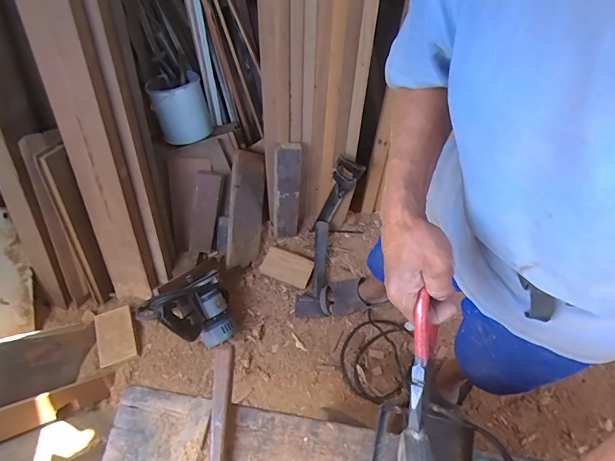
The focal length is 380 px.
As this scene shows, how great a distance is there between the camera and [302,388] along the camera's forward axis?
1136mm

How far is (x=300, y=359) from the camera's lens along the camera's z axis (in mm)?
1191

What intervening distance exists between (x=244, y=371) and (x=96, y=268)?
21.17 inches

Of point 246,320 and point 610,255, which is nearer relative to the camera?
point 610,255

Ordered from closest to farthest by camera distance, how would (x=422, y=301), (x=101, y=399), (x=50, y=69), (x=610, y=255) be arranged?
1. (x=610, y=255)
2. (x=422, y=301)
3. (x=50, y=69)
4. (x=101, y=399)

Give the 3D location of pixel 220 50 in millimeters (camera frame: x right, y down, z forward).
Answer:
(-325, -671, 1422)

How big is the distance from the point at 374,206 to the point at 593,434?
95.8 centimetres

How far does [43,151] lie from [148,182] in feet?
0.905

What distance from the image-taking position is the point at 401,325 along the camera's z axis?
1259mm

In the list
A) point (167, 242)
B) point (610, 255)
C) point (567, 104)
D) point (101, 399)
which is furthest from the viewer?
point (167, 242)

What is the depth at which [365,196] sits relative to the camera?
4.586 feet

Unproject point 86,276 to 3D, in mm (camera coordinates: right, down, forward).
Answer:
(-664, 139, 1144)

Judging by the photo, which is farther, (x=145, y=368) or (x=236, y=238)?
(x=236, y=238)

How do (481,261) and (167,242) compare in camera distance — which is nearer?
(481,261)

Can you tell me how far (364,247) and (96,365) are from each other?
0.917m

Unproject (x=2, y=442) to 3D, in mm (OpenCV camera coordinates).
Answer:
(-652, 454, 814)

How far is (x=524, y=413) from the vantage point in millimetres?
1141

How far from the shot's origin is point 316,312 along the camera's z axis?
49.07 inches

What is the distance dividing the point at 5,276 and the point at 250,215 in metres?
0.704

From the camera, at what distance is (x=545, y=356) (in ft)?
1.965

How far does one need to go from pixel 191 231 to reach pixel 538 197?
3.637ft

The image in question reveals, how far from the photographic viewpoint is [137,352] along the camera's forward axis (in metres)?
1.112

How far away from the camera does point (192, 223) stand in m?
1.251
